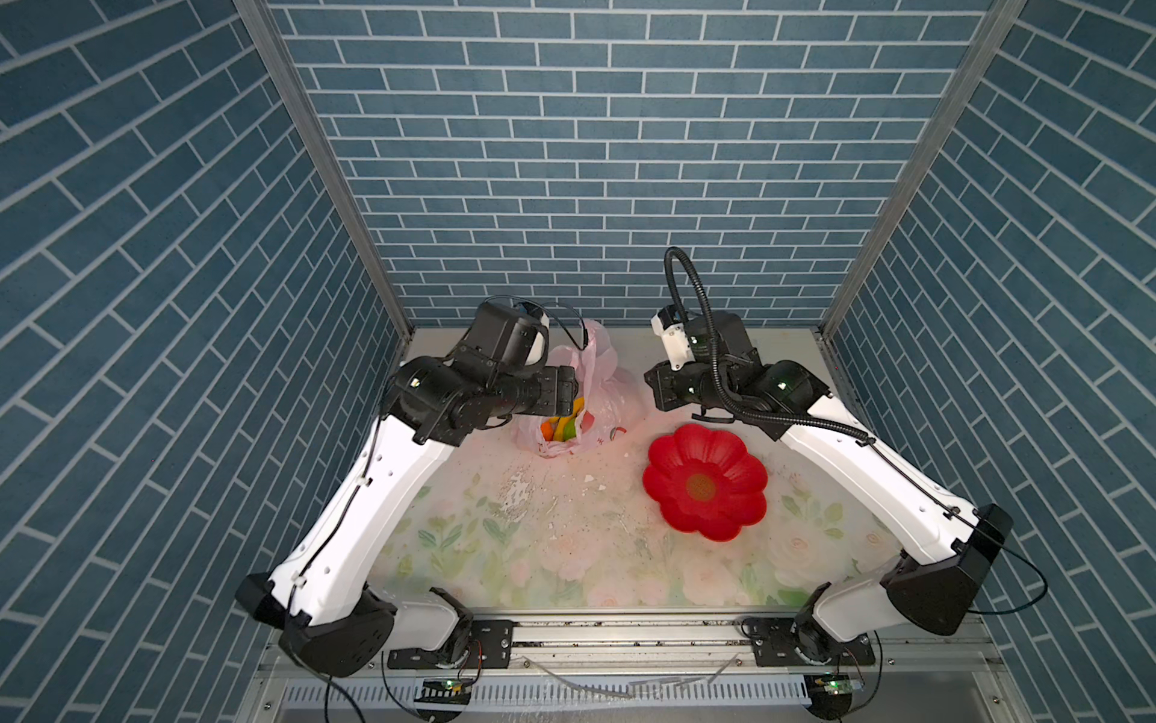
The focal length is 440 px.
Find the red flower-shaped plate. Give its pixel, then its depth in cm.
(705, 482), 94.7 cm
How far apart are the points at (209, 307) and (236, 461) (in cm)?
23.7
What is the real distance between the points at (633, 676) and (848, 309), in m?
1.013
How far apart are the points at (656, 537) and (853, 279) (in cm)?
80.6
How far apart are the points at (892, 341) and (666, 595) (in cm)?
74.4
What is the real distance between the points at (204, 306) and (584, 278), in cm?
74.8
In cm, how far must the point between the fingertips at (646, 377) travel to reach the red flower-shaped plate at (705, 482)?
34.5
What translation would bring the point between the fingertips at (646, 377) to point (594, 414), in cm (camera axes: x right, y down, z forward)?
-8.9, 7.8, 15.5
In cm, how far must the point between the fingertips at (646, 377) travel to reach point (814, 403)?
29.8
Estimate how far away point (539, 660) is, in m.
0.742
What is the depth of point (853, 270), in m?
1.113
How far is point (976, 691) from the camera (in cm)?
72.1
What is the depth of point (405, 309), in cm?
122.1
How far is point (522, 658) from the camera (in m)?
0.739
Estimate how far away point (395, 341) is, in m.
1.242
